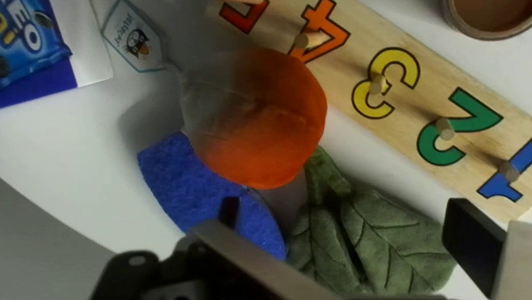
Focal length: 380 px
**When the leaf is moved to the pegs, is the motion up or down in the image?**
up

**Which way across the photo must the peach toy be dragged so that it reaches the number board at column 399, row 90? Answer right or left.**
right

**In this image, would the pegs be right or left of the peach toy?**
right

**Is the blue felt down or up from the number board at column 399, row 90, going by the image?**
down

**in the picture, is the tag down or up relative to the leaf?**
up

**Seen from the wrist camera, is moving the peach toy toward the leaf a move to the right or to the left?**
right

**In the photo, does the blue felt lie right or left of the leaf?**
left

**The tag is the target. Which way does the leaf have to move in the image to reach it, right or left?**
left

